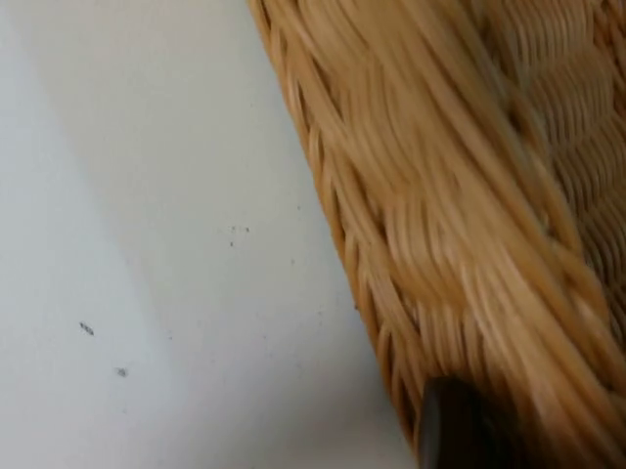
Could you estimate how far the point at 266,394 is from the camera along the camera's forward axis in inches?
5.81

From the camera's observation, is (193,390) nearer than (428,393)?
No

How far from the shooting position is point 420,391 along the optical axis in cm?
12.1

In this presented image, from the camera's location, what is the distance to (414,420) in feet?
0.424

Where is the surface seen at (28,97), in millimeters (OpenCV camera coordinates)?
(-62, -32, 132)

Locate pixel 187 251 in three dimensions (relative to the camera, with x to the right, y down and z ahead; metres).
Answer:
(-0.030, 0.001, 0.141)

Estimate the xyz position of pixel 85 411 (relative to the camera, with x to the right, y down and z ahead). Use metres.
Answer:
(-0.047, 0.034, 0.123)

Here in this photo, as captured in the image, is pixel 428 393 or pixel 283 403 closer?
pixel 428 393

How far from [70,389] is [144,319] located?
0.067ft

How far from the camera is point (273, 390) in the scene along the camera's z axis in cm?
14.9

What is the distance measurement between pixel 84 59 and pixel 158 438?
0.086m

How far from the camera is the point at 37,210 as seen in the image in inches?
4.98

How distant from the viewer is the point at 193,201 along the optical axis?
5.66 inches

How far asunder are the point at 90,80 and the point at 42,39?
0.014m

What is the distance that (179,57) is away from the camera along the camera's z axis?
0.147 meters

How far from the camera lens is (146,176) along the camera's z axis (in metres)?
0.139

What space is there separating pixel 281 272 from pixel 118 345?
0.043 meters

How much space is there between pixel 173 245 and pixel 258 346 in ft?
0.106

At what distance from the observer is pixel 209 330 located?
14.2 cm

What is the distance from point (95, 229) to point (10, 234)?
16 mm
